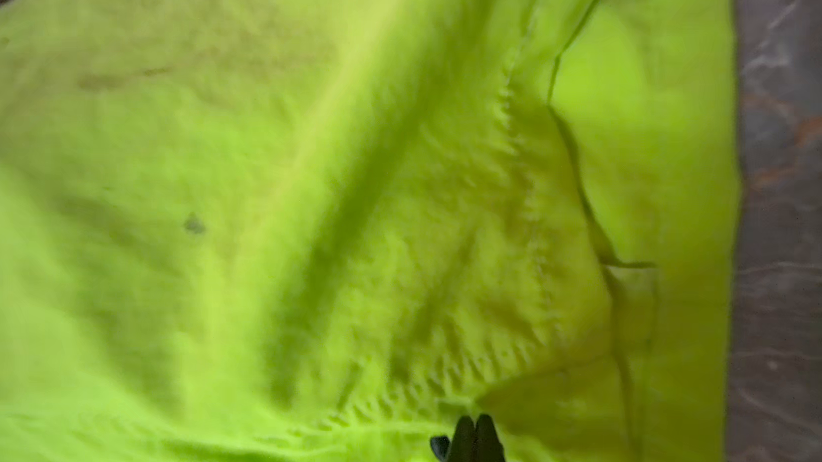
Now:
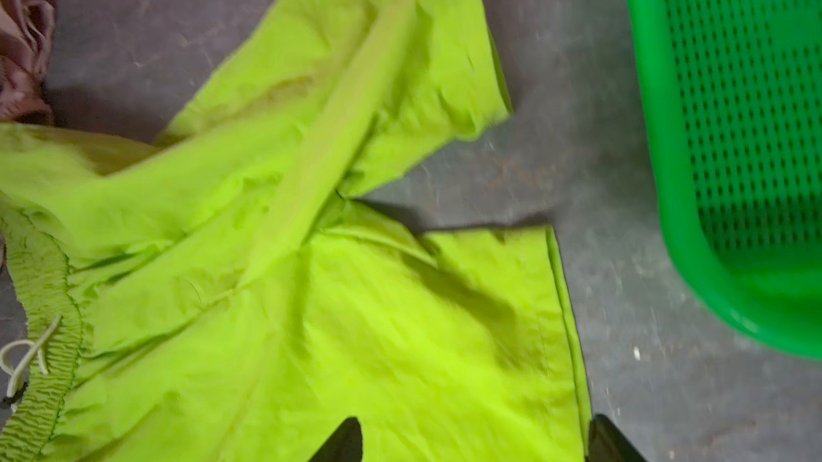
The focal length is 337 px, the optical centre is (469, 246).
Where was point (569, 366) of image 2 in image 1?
out of view
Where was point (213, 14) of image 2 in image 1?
out of view
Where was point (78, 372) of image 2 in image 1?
out of view
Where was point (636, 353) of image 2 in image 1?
out of view
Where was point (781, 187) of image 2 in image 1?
out of view
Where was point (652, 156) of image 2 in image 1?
out of view
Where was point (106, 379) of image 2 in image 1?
out of view
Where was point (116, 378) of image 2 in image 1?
out of view
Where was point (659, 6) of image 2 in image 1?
out of view
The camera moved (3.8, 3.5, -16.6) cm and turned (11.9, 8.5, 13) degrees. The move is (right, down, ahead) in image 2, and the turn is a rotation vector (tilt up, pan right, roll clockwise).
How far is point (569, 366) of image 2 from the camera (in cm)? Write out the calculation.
Same point in image 1: out of view, so can't triangulate
Depth by eye ≈ 24.5 cm
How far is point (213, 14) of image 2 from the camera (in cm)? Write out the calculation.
Same point in image 1: out of view, so can't triangulate
Depth by eye ≈ 33.8 cm
